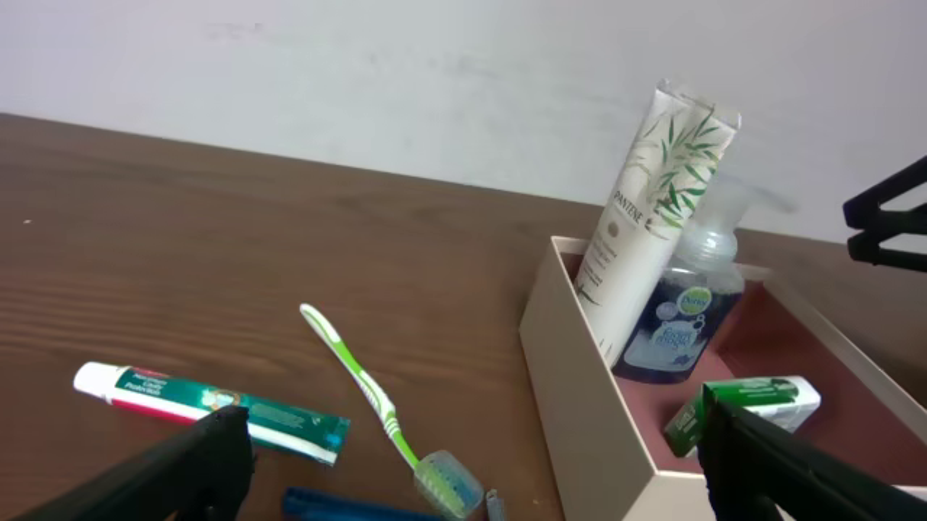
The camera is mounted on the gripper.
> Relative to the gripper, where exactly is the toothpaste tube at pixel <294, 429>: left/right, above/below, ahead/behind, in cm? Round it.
left 9 cm / down 13 cm / forward 12 cm
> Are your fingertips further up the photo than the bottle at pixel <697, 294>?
no
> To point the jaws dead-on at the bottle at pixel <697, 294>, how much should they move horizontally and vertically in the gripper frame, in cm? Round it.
right 16 cm / down 9 cm
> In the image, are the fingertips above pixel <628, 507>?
yes
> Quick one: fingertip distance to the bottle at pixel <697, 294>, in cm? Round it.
28 cm
